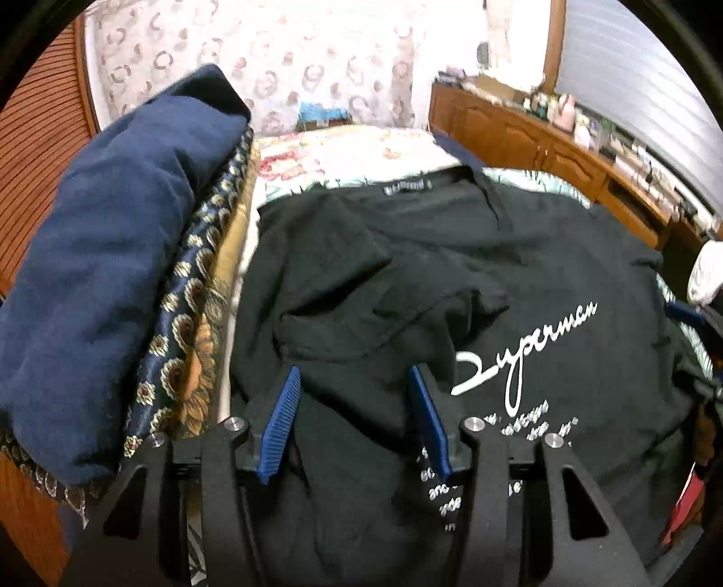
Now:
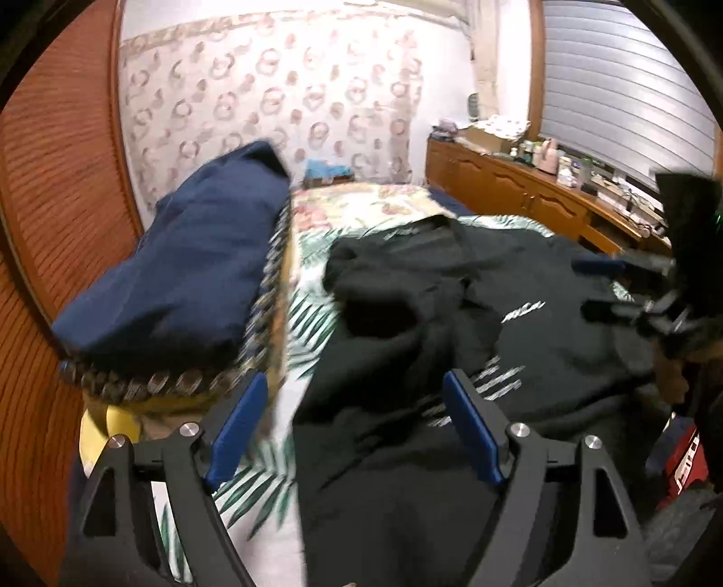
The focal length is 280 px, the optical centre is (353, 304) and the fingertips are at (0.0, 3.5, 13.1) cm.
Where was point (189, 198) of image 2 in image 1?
[78, 168]
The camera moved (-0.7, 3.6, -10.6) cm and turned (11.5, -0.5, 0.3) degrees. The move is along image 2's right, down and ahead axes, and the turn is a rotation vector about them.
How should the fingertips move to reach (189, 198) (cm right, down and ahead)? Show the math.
In image 1: (78, 168)
Lens distortion: too large to triangulate
Depth by eye ≈ 20.2 cm
Right of the camera ≈ -14.5 cm
Down from the camera ≈ -9.4 cm
From the fingertips = (right, down, depth) - fingertips = (-14.5, -9.4, 20.2) - (0.0, 3.5, 13.1) = (-14.5, -12.9, 7.1) cm
Would closing now pinch that exact spot? no
